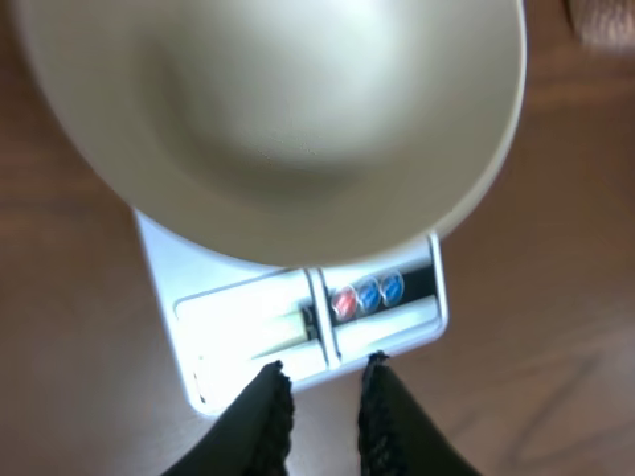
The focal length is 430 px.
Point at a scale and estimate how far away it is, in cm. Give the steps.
Position in the image: (253, 315)
Edges: (163, 316), (438, 242)
Span in the image = sqrt((438 - 163)^2 + (316 - 242)^2) = 285 px
True span: about 15.1 cm
Distance = focal length * true span / span in the image = 430 * 15.1 / 285 = 22.8 cm
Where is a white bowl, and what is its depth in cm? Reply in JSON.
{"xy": [294, 124], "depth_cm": 20.7}
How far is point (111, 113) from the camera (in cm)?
13.1
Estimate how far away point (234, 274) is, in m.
0.209
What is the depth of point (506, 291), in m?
0.286
